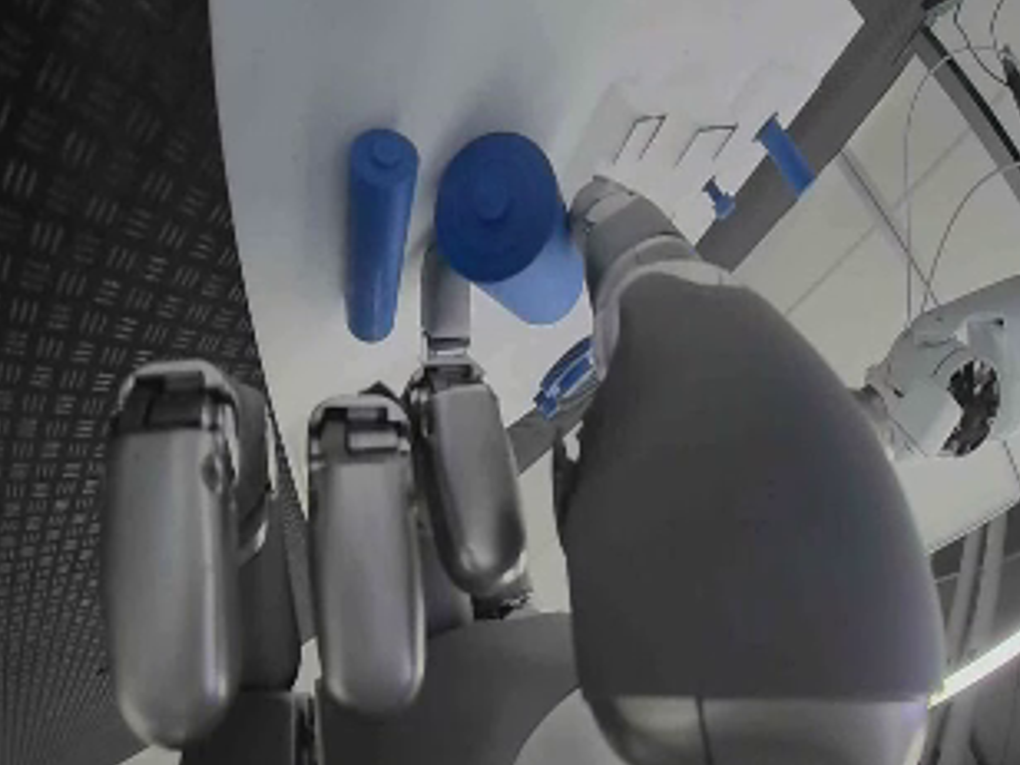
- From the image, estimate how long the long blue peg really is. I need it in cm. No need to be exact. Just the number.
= 5
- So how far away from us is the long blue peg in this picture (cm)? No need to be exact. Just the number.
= 9
